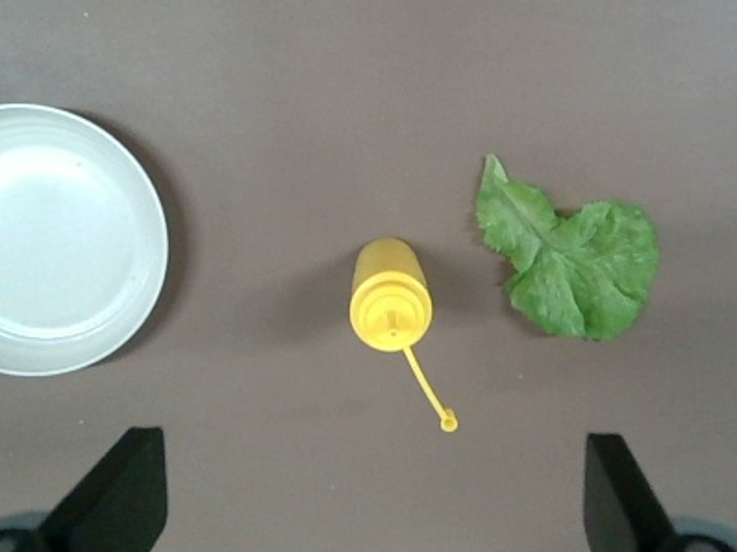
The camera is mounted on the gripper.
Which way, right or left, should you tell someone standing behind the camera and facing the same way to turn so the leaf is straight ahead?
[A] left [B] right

[B]

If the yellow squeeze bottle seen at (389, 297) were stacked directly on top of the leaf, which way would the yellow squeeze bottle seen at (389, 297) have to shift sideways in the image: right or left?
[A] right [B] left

[A]

